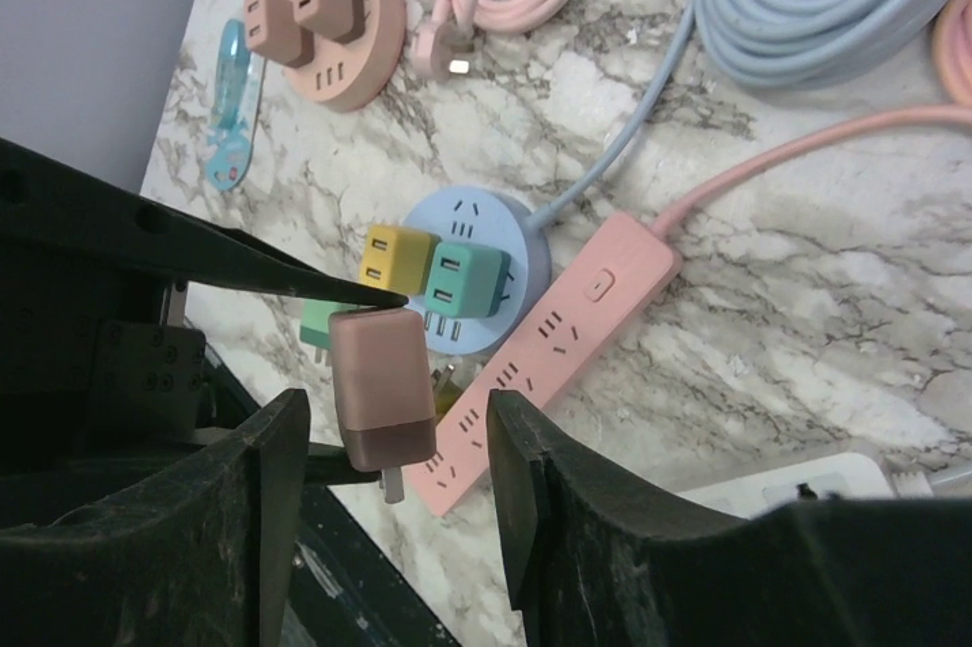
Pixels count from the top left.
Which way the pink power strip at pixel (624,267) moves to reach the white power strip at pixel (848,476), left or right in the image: right.
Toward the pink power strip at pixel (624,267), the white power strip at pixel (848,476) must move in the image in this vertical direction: up.
